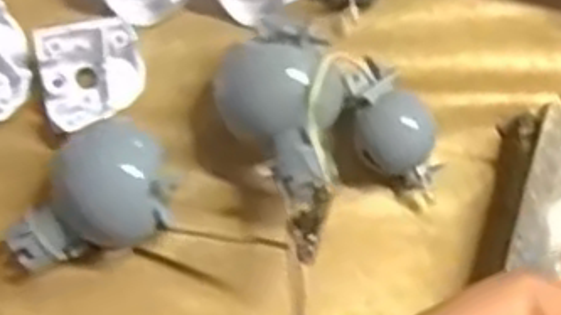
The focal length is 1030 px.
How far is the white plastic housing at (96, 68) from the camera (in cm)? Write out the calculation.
Edges: (80, 21), (99, 121)
Physical span ≈ 3.1 cm
Apparent span = √((99 - 80)² + (121 - 21)²) = 102 px
Depth = focal length · physical span / apparent span = 1030 · 3.1 / 102 = 31.3 cm
